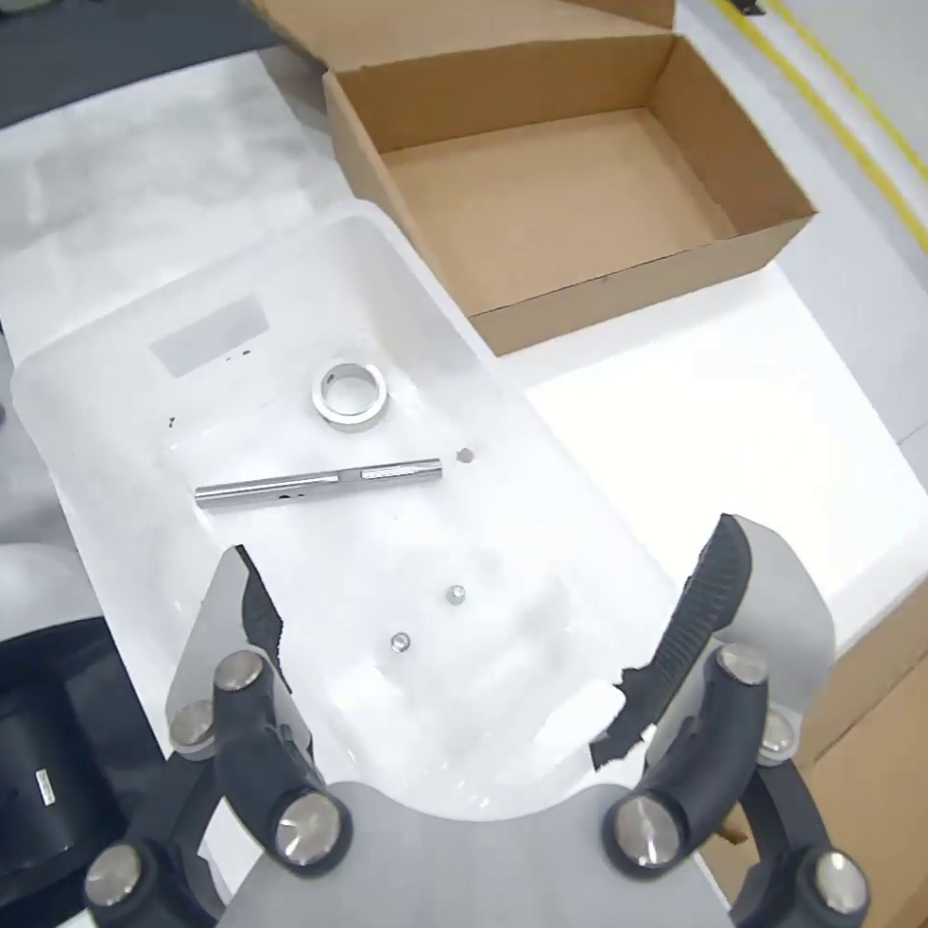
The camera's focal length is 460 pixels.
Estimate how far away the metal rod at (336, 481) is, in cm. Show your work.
Real size ≈ 15.0 cm
Opposite edges: (194, 499), (441, 469)
Apparent size = √((441 - 194)² + (499 - 469)²) = 249 px
Distance = focal length × real size / apparent size = 460 × 15.0 / 249 = 27.7 cm
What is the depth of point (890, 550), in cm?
36.5
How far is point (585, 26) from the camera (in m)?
0.362
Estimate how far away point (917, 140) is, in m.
1.388
